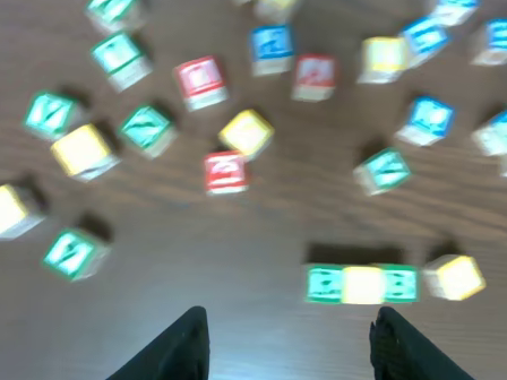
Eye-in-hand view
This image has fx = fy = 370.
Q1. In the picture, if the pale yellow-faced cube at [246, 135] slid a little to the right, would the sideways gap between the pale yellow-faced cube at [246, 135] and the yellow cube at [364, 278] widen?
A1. No

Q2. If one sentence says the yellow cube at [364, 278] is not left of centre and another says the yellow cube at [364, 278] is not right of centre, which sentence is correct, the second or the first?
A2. The first

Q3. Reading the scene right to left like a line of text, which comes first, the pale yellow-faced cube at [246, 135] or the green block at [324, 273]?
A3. The green block

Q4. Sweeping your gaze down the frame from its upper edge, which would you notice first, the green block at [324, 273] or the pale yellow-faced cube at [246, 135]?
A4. The pale yellow-faced cube

